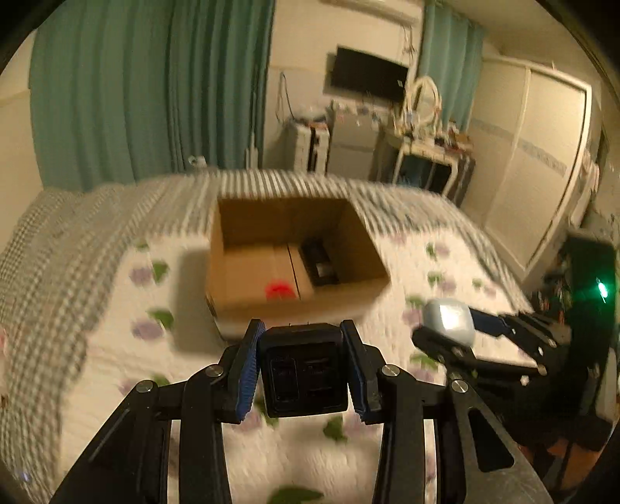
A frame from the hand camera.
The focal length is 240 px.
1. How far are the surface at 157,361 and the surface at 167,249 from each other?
8.2 in.
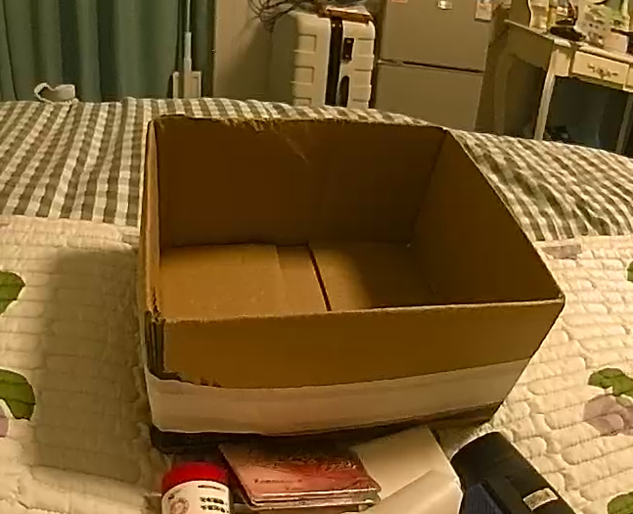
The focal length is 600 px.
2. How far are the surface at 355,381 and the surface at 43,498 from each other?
6.5 in.
